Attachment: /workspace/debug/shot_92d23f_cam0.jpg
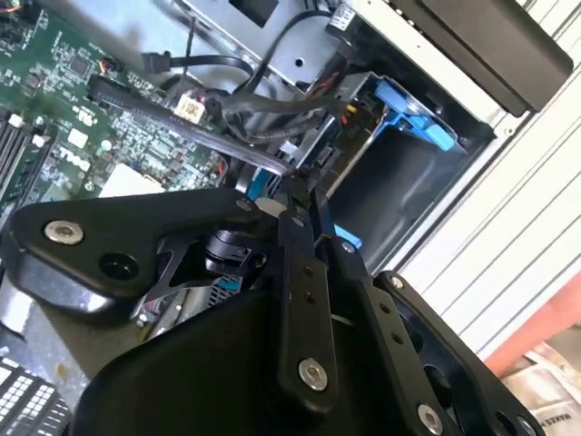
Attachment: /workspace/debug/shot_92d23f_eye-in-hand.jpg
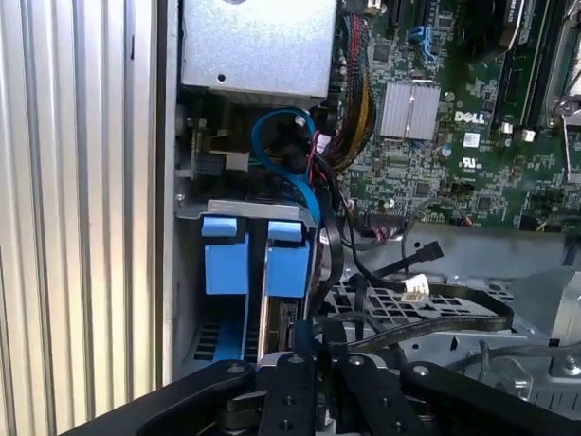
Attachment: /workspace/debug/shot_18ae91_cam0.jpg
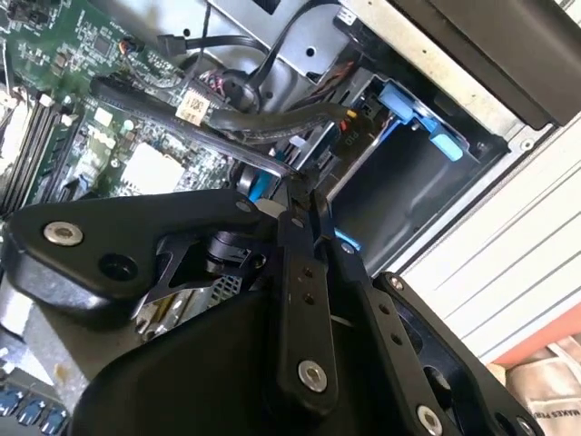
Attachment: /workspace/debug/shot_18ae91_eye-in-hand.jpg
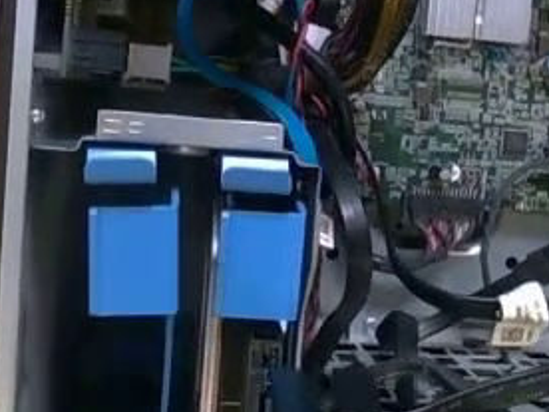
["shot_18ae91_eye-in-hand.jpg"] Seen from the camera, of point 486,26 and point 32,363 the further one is point 486,26.
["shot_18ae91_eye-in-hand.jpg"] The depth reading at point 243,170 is 18.3cm.
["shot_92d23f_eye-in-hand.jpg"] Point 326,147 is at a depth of 25.6cm.
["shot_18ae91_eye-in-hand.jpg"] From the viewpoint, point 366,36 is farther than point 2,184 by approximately 8.6cm.
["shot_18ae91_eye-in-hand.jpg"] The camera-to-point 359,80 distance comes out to 26.5cm.
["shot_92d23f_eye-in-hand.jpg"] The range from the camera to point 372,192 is 32.0cm.
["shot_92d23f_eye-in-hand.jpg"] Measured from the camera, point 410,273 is 35.2cm away.
